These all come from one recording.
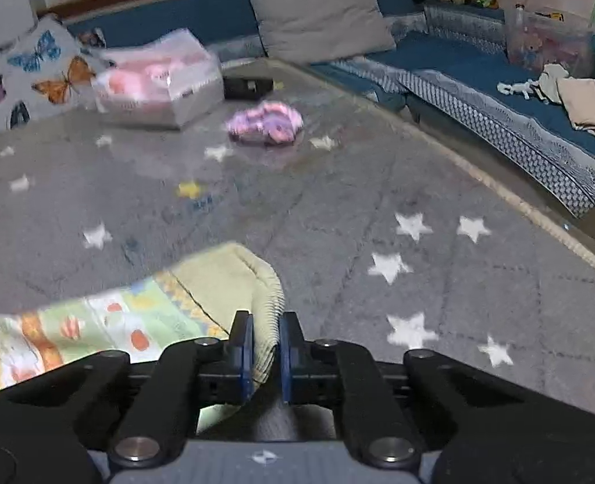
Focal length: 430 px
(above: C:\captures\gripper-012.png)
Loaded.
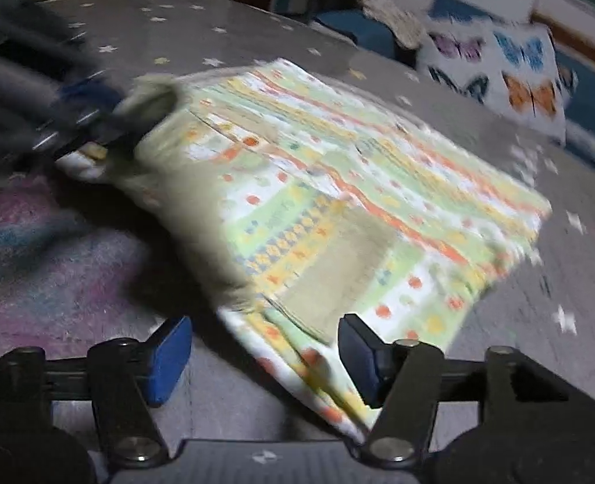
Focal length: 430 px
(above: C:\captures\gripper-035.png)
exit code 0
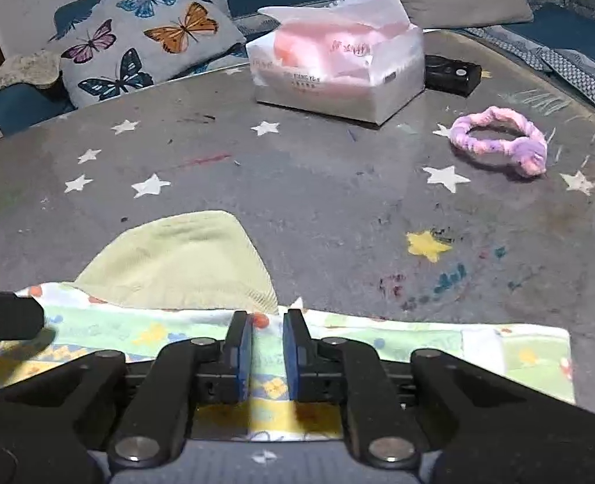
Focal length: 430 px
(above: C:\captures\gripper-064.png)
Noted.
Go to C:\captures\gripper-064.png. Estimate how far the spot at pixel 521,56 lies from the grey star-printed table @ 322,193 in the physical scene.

approx 132.0 cm

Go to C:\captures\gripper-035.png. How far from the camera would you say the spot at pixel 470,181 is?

Close to 38.3 cm.

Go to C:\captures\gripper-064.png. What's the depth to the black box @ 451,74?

Close to 32.3 cm.

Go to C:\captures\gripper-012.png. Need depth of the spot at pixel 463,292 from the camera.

I'd estimate 20.4 cm.

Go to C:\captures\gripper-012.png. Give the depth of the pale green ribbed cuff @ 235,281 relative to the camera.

Close to 21.1 cm.

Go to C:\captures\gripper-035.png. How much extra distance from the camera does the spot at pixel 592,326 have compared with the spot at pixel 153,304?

It's 6.2 cm farther away.

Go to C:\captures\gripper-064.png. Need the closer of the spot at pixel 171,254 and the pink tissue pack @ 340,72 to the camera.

The nearer one is the spot at pixel 171,254.

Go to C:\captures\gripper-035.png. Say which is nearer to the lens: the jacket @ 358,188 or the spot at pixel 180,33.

The jacket @ 358,188 is closest.

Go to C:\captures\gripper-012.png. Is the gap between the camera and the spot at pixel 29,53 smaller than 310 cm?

Yes

